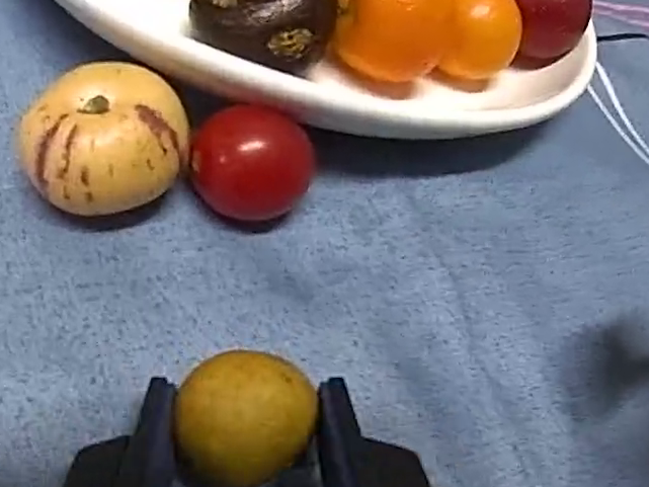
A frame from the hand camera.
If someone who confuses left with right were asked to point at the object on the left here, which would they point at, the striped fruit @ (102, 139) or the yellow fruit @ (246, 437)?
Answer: the yellow fruit
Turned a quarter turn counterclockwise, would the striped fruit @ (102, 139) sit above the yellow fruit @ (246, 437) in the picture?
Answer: no
